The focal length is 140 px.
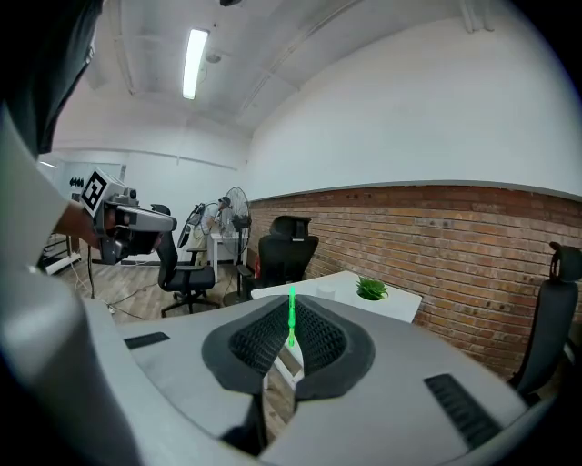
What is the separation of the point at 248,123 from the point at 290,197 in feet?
7.668

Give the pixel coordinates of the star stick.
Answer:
(292, 318)

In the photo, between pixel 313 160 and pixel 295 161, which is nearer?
pixel 313 160

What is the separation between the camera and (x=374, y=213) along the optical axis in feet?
3.095

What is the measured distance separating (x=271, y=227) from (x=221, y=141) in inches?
113.15

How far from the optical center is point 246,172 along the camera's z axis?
2912 mm

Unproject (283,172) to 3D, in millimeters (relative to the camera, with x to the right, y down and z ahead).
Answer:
(-114, -763, 1710)

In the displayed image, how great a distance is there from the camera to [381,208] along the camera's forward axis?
897 mm

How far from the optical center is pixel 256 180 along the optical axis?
2415 mm

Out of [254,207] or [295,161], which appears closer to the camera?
[295,161]

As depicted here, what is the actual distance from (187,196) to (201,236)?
91.8cm

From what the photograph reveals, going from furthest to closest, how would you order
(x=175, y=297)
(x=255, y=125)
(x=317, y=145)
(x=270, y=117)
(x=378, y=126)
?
(x=255, y=125), (x=270, y=117), (x=175, y=297), (x=317, y=145), (x=378, y=126)

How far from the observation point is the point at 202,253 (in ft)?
7.674

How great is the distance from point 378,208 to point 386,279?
0.518m

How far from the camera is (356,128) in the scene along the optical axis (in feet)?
2.937

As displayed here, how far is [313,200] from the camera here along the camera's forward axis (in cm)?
145.1

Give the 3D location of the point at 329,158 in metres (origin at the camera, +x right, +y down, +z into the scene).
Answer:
(0.335, -0.643, 1.122)

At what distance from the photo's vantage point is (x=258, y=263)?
2.015 meters
